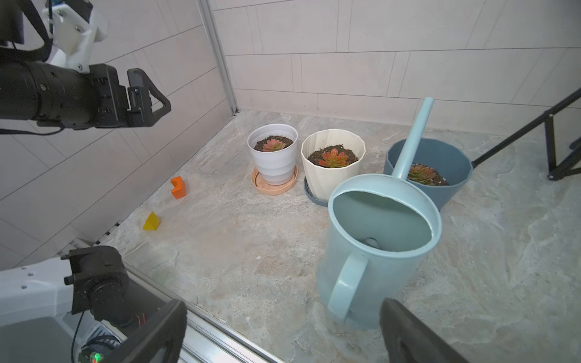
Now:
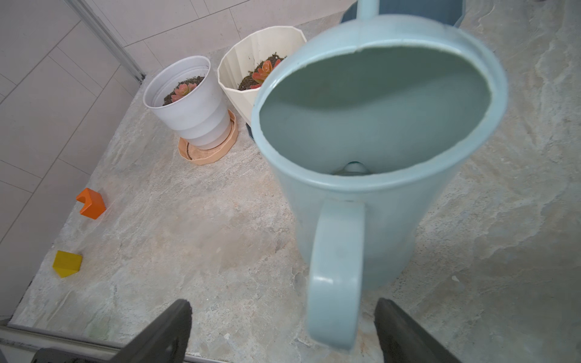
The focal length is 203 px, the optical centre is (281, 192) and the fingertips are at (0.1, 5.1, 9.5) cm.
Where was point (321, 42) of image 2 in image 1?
[370, 181]
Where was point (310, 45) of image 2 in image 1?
[365, 179]
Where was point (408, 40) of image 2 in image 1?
[405, 202]
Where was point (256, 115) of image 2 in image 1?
[332, 200]
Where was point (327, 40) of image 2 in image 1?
[373, 181]
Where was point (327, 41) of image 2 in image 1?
[373, 182]
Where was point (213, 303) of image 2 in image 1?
[244, 292]
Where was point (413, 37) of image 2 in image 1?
[408, 202]
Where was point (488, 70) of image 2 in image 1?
[433, 228]
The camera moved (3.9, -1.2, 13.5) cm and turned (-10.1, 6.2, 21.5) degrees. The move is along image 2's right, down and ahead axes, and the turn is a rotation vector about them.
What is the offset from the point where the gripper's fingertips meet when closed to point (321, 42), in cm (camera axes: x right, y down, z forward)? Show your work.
Match in image 1: (370, 181)
Lens distortion: small, but non-square pixels can throw off triangulation
Depth by eye ≈ 10.3 cm
Right of the camera ≈ 2.0 cm
Down from the camera ≈ -7.1 cm
From the fingertips = (right, down, depth) - fingertips = (2.0, -7.1, 10.3) - (0.1, 5.1, 9.5) = (1.9, -12.2, 0.8) cm
Between the fingers? no
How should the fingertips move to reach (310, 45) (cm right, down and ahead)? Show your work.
Match in image 1: (365, 179)
Lens distortion: small, but non-square pixels can throw off triangulation
Depth by eye ≈ 10.7 cm
Right of the camera ≈ 1.5 cm
Down from the camera ≈ -7.2 cm
From the fingertips = (right, down, depth) - fingertips = (1.5, -7.2, 10.7) - (0.1, 5.1, 9.5) = (1.4, -12.3, 1.2) cm
Between the fingers? no
